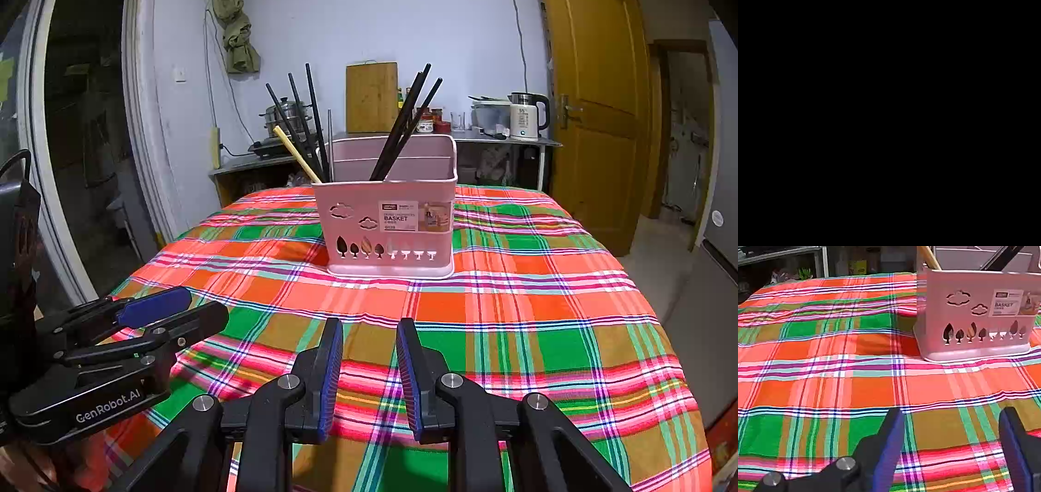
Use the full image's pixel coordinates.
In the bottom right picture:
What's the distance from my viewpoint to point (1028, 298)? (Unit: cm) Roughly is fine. approximately 25 cm
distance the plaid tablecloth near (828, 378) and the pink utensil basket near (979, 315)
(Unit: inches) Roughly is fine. approximately 7 in
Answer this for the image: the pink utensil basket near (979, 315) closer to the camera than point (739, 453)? no
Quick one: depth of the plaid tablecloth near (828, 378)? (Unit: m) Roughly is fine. approximately 0.27 m
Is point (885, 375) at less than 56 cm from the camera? yes
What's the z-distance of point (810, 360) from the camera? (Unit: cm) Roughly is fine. approximately 30 cm
